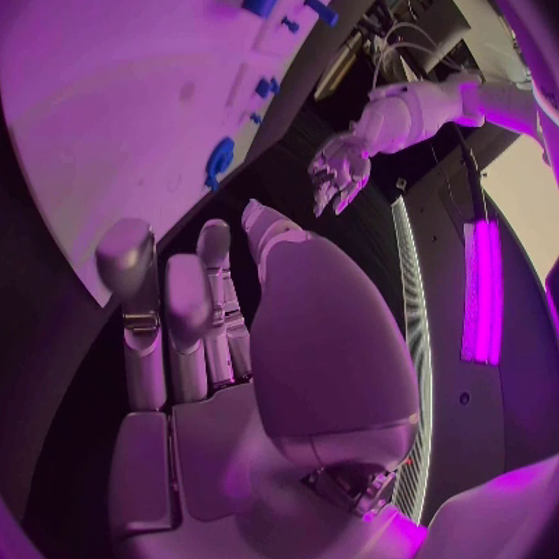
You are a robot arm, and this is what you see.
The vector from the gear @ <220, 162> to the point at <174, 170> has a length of 107 millimetres.
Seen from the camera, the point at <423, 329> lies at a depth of 1410 millimetres.
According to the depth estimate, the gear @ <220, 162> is 277 millimetres from the camera.
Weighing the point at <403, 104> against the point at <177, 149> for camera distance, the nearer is the point at <177, 149>.
